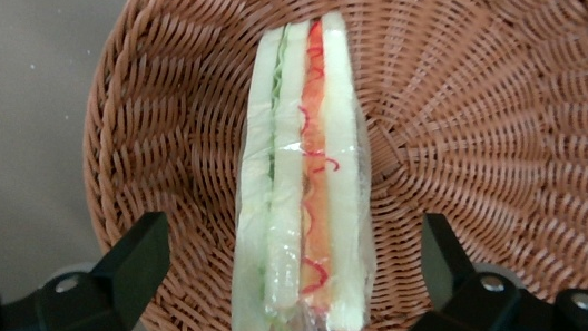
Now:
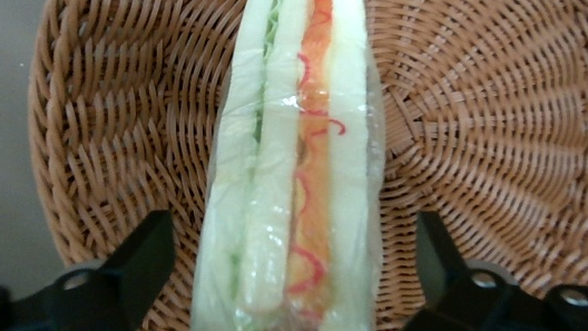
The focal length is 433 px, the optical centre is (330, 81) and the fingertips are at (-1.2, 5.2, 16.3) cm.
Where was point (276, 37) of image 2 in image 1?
[281, 92]
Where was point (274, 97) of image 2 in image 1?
[282, 143]
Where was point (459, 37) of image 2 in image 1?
[431, 76]
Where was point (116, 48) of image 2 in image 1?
[150, 103]
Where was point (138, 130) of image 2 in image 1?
[169, 168]
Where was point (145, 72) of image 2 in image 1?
[172, 120]
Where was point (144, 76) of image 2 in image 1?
[171, 123]
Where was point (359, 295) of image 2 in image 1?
[355, 292]
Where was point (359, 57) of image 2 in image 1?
[347, 107]
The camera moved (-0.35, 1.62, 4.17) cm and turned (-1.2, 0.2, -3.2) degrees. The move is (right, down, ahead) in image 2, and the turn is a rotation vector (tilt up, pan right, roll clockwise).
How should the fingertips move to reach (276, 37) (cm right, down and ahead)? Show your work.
Same point in image 1: (281, 92)
Lens distortion: small
Without the rotation = (281, 92) rotated by (1.2, -0.2, 3.2) degrees = (279, 80)
Disparity in y = 80 - 37 = 43 px
Pixels from centre = 80 - 81 = -1 px
Depth = (focal length · move down - pixels from centre · move ahead) / disparity = (433 · 1.62 - (-1) · 4.17) / 43 = (701.46 - (-4.17)) / 43 = 705.63 / 43 = 16.4 cm
Right of the camera = (x - centre x) · depth / focal length = (276 - 330) · 16.4 / 433 = -2.0 cm
Down from the camera = (y - centre y) · depth / focal length = (37 - 81) · 16.4 / 433 = -1.7 cm
Offset = (right, down, depth) - fingertips = (-2.0, -1.7, 16.4) - (-1.2, 5.2, 16.3) = (-0.8, -6.9, 0.1) cm
If I closed now, would that point be between the fingertips? no
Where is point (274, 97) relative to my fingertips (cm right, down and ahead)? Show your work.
Same point in image 1: (282, 143)
Lens distortion: small
Without the rotation = (282, 143) rotated by (1.2, -0.2, 3.2) degrees = (277, 131)
Disparity in y = 131 - 97 = 34 px
Pixels from centre = 131 - 81 = 50 px
Depth = (focal length · move down - pixels from centre · move ahead) / disparity = (433 · 1.62 - 50 · 4.17) / 34 = (701.46 - 208.5) / 34 = 492.96 / 34 = 14.5 cm
Right of the camera = (x - centre x) · depth / focal length = (274 - 330) · 14.5 / 433 = -1.9 cm
Down from the camera = (y - centre y) · depth / focal length = (97 - 81) · 14.5 / 433 = 0.5 cm
Offset = (right, down, depth) - fingertips = (-1.9, 0.5, 14.5) - (-1.2, 5.2, 16.3) = (-0.7, -4.7, -1.8) cm
If I closed now, would that point be between the fingertips? no
